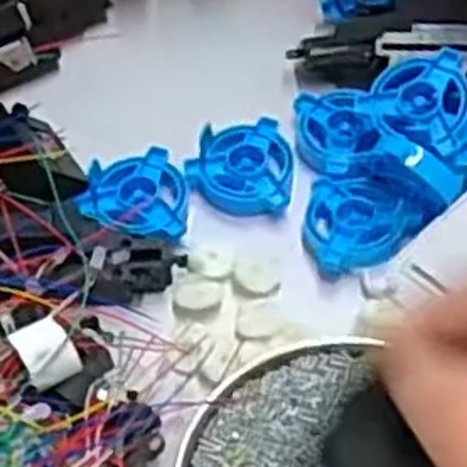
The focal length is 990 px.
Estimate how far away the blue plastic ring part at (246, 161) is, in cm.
49.6
